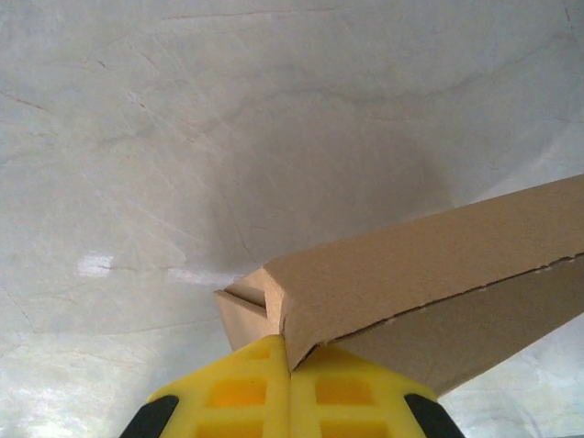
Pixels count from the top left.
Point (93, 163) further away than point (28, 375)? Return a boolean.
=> False
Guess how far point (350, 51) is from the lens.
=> 225 mm
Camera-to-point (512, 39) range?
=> 253 mm
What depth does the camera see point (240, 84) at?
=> 214 mm
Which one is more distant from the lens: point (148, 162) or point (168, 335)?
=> Point (168, 335)
